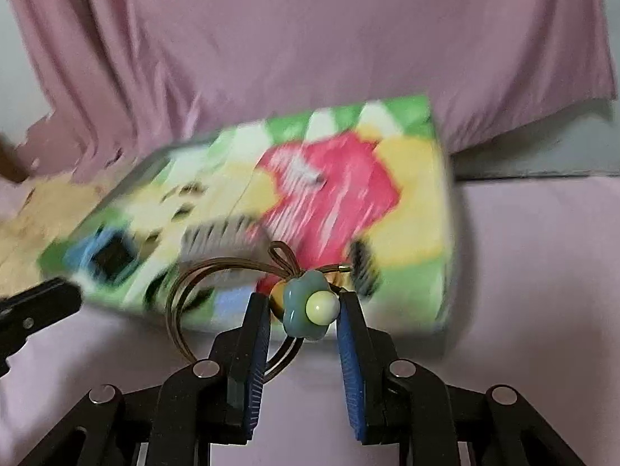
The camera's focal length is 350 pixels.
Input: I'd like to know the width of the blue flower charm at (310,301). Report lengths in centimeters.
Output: 2.0
